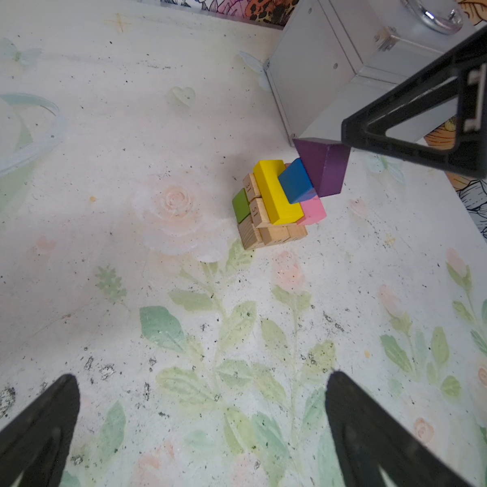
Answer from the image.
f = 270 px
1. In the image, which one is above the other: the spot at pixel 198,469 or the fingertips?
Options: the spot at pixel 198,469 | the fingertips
the fingertips
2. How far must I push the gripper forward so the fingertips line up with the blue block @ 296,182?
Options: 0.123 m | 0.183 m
0.183 m
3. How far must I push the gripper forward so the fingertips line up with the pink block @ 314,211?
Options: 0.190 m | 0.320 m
0.190 m
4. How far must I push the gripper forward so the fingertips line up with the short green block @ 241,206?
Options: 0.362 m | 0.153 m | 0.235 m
0.235 m
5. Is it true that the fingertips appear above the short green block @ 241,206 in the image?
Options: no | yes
no
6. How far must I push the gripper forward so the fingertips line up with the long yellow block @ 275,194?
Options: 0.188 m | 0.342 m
0.188 m
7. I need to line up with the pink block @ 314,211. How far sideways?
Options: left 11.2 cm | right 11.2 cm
right 11.2 cm
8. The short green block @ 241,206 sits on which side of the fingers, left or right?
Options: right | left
right
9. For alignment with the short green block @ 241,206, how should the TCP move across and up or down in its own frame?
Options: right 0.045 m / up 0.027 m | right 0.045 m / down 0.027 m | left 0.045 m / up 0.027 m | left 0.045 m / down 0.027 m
right 0.045 m / down 0.027 m
